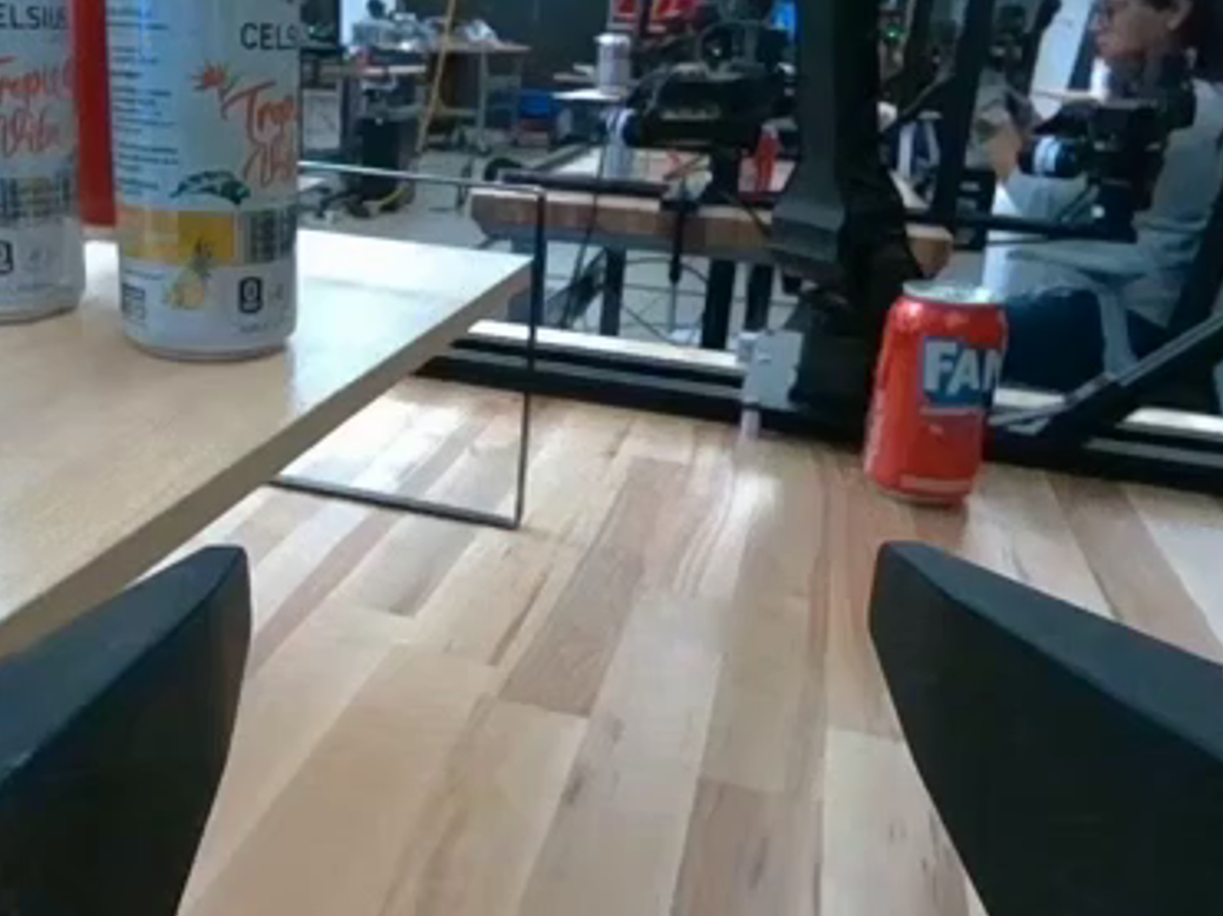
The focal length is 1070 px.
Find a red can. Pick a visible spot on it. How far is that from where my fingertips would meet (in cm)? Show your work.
Where the fingertips would meet: pixel (575, 597), depth: about 11.0 cm
Red can: pixel (947, 331), depth: about 60.6 cm
Forward = object depth - fingertip depth = 60.6 - 11.0 = 49.6 cm
Right of the fingertips: about 25.9 cm
Down from the fingertips: about -6.4 cm
Straight-line distance = sqrt(forward^2 + right^2 + down^2) = sqrt(49.6^2 + 25.9^2 + (-6.4)^2) = 56.3 cm
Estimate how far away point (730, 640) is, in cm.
47.5
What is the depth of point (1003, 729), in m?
0.09
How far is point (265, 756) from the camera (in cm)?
38.6
